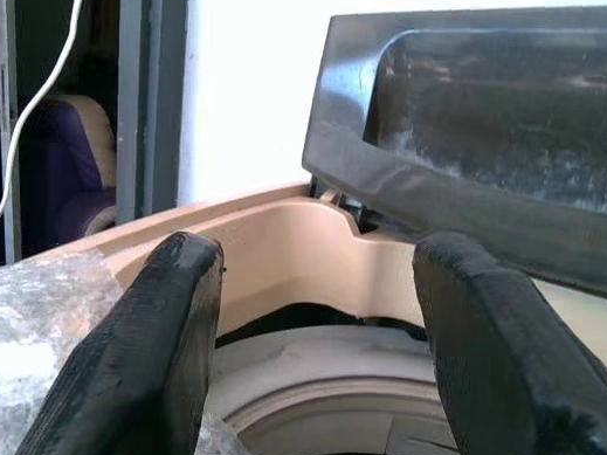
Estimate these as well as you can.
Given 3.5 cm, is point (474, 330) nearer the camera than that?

No.

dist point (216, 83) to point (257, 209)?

43.1 cm.

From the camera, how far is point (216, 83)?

74.7 cm.

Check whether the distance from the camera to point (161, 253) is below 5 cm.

No.

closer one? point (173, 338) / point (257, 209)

Point (173, 338).

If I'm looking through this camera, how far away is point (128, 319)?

6.5 cm.

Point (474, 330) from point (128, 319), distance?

5.1 cm.

